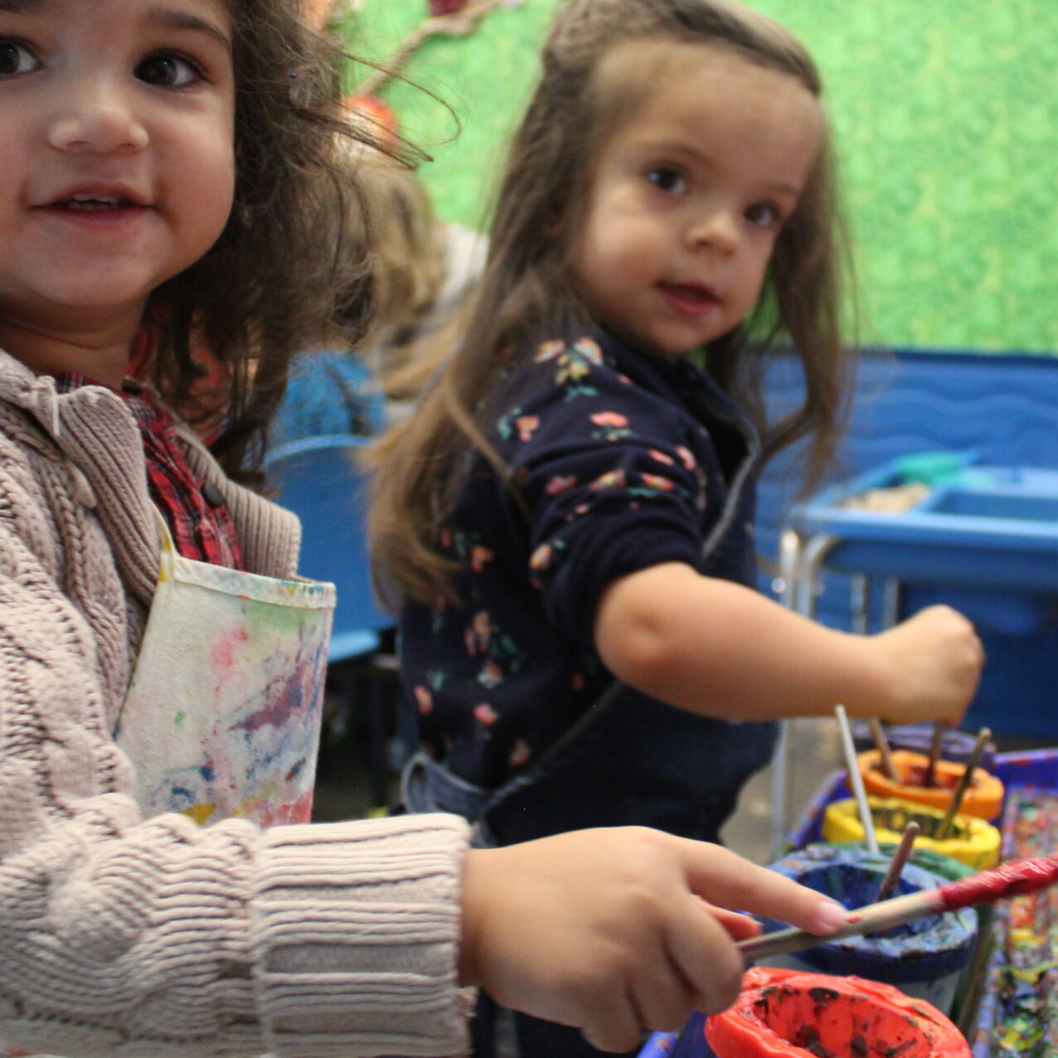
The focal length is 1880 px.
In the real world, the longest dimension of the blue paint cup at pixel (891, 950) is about 3 in.
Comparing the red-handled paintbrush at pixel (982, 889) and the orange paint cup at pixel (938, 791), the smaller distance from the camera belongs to the red-handled paintbrush.
